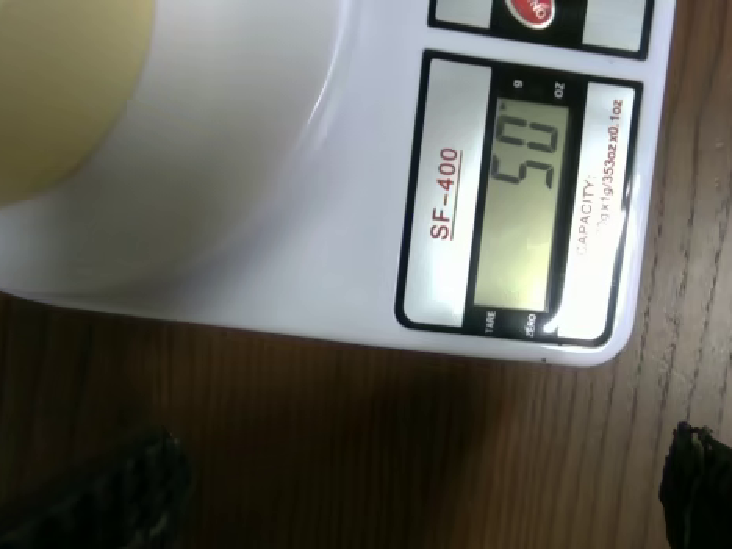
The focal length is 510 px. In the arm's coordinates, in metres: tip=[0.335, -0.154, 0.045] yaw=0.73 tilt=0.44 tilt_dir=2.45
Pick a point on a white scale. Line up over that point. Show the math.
White scale: at (366, 179)
Spot straight below the gripper: (440, 394)
Gap right in the picture ~ -0.017 m
Gap up in the picture ~ 0.059 m
Picture right, in the arm's axes = (cos(yaw), sin(yaw)) = (cos(0.73), sin(0.73)) = (0.745, 0.667)
Picture up, in the arm's axes = (-sin(yaw), cos(yaw)) = (-0.667, 0.745)
Move = gap right * picture right + gap up * picture up = -0.017 * (0.745, 0.667) + 0.059 * (-0.667, 0.745) = (-0.052, 0.033) m
Target = tip + move = (0.335, -0.154) + (-0.052, 0.033) = (0.283, -0.121) m
Length of the move = sqrt((-0.052)**2 + 0.033**2) = 0.062 m
Already lined up (within 0.02 m)? 0.062 >= 0.02, so no
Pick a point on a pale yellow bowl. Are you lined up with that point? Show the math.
Pale yellow bowl: at (25, 108)
Spot straight below the gripper: (440, 394)
Gap right in the picture ~ -0.063 m
Gap up in the picture ~ 0.062 m
Picture right, in the arm's axes = (cos(yaw), sin(yaw)) = (cos(0.73), sin(0.73)) = (0.745, 0.667)
Picture up, in the arm's axes = (-sin(yaw), cos(yaw)) = (-0.667, 0.745)
Move = gap right * picture right + gap up * picture up = -0.063 * (0.745, 0.667) + 0.062 * (-0.667, 0.745) = (-0.088, 0.004) m
Target = tip + move = (0.335, -0.154) + (-0.088, 0.004) = (0.247, -0.150) m
Length of the move = sqrt((-0.088)**2 + 0.004**2) = 0.088 m
Lined up (within 0.02 m)? 0.088 >= 0.02, so no
